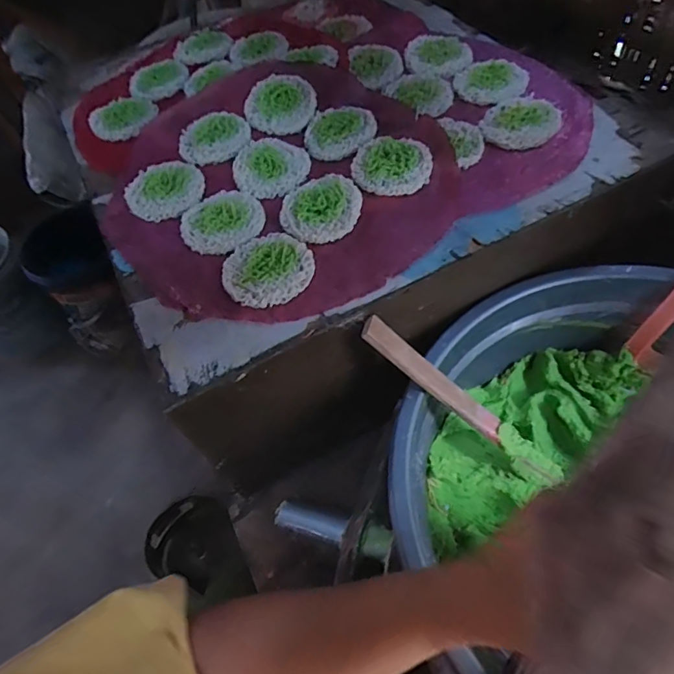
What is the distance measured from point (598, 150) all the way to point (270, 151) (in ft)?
1.054

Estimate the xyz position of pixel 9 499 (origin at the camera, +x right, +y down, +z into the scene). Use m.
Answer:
(-0.935, 0.463, 1.416)

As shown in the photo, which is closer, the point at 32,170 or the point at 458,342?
the point at 458,342

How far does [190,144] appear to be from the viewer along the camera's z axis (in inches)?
20.89

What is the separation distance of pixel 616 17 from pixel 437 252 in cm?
51.1

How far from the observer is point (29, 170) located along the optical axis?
133.0 cm

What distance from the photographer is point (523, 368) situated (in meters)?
0.545

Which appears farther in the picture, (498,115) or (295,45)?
(295,45)

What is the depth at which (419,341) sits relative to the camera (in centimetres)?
47.8

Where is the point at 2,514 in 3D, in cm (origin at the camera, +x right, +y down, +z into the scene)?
(-92.8, 49.2, 137.9)

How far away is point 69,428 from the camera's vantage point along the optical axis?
1.436m

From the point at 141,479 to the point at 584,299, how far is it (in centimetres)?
127.2

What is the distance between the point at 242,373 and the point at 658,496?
288 mm

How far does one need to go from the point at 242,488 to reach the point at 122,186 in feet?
1.149

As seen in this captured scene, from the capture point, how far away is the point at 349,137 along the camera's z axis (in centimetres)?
50.7

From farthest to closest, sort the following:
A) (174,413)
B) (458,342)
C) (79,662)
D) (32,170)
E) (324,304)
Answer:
(32,170) → (458,342) → (324,304) → (174,413) → (79,662)

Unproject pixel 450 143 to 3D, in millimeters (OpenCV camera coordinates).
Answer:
(113, -193, 495)

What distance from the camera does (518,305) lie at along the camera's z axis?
485 mm

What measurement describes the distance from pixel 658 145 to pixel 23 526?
1.630 meters

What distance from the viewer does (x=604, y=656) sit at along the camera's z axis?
14.4cm

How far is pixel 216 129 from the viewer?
20.97 inches

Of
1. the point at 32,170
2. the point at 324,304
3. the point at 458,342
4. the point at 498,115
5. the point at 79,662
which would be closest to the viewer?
the point at 79,662

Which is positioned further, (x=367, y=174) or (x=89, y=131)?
(x=89, y=131)
